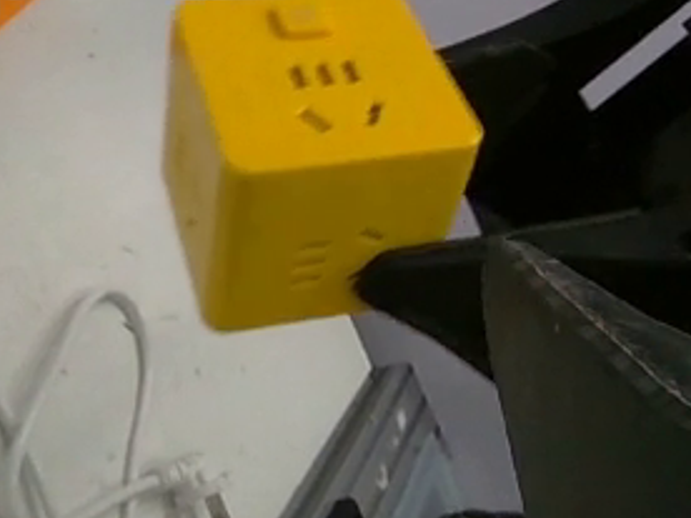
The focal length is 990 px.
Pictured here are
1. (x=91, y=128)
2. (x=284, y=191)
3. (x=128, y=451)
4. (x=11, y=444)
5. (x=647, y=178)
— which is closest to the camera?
(x=284, y=191)

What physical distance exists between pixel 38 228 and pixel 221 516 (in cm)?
17.9

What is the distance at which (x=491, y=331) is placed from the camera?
149 mm

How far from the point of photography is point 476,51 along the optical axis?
0.28 m

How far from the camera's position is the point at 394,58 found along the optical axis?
0.23m

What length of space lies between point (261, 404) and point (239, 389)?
0.03 m

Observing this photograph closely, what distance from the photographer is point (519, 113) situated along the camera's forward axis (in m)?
0.30

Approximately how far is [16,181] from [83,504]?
159mm

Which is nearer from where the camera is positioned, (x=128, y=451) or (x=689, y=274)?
(x=689, y=274)

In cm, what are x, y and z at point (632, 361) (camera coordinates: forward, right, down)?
(10.0, 2.8, 1.0)

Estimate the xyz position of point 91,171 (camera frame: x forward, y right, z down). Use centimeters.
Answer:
(53.7, -14.2, -4.9)

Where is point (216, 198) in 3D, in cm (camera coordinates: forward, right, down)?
(20.9, -2.8, -1.3)

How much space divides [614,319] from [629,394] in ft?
0.05

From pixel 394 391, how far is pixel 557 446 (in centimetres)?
70.3

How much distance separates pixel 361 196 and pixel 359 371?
579mm

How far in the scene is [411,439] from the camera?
0.82m

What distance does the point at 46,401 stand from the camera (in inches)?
17.93

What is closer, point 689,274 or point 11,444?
point 689,274

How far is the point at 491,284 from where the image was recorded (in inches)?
5.89

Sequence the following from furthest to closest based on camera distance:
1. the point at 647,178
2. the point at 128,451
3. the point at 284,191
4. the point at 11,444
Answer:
1. the point at 128,451
2. the point at 11,444
3. the point at 647,178
4. the point at 284,191

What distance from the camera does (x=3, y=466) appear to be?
16.41 inches

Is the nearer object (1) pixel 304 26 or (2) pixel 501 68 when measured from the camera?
(1) pixel 304 26

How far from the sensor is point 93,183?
537 millimetres
